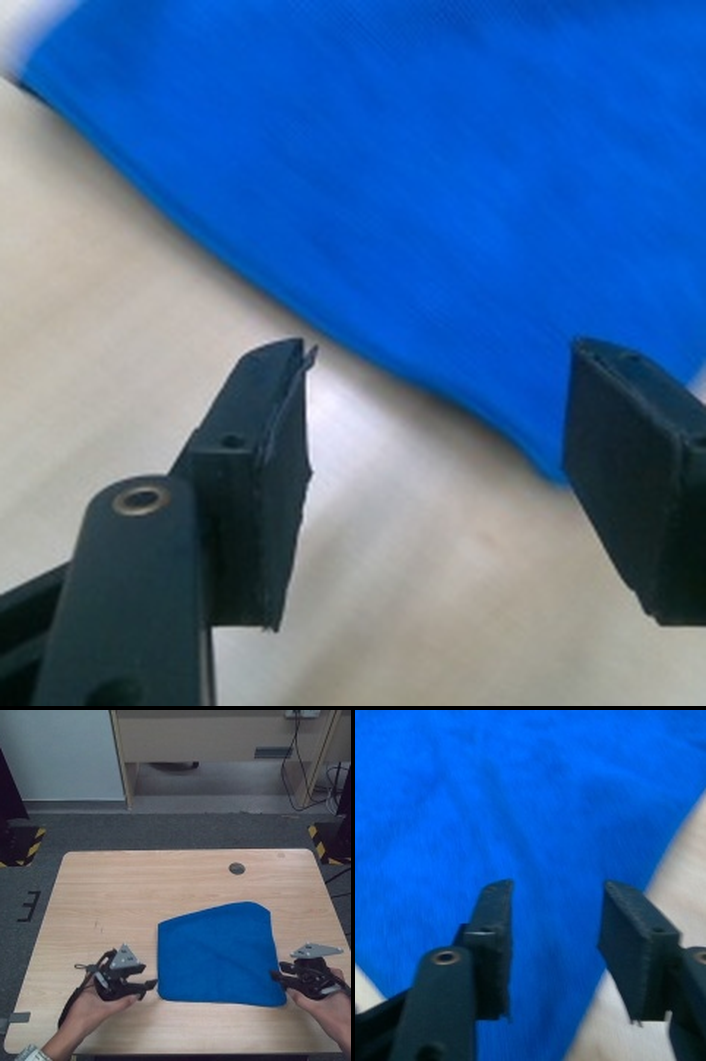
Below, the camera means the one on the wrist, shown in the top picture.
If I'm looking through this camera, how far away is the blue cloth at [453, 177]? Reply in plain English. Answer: I'd estimate 0.189 metres.
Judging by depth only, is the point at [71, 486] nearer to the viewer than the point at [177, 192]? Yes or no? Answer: Yes.
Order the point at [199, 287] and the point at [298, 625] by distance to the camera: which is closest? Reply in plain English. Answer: The point at [298, 625] is closest.
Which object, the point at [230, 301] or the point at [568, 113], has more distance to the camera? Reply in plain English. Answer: That would be the point at [568, 113].
